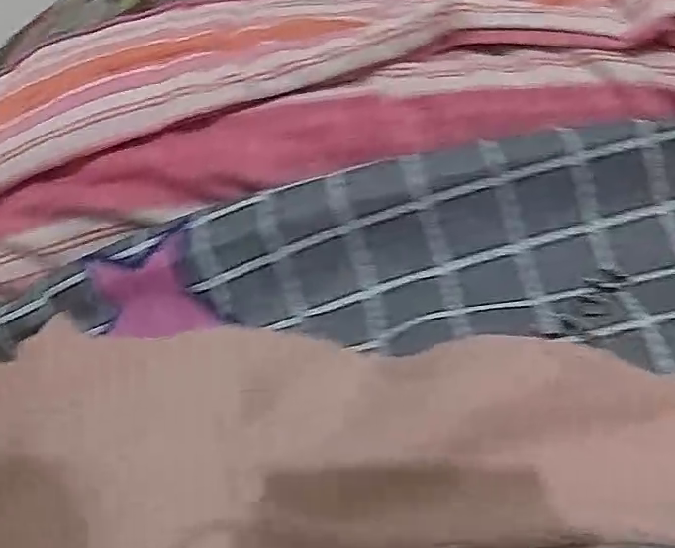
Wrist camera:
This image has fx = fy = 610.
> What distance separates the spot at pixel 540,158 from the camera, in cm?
31 centimeters
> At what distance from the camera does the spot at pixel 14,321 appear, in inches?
15 inches
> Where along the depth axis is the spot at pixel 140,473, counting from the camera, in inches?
10 inches
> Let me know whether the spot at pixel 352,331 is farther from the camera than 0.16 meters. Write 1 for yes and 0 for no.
1
